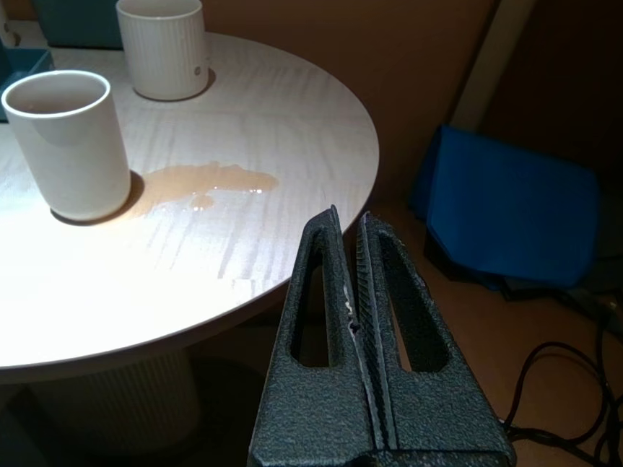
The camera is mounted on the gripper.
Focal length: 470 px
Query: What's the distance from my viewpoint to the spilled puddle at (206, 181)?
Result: Approximately 42.8 centimeters
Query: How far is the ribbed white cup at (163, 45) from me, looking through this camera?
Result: Approximately 49.3 centimeters
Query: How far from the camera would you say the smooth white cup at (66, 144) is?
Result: Approximately 32.0 centimeters
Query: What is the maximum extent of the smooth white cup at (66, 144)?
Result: Approximately 11.6 centimeters
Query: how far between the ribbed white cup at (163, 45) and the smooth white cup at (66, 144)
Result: Approximately 22.6 centimeters
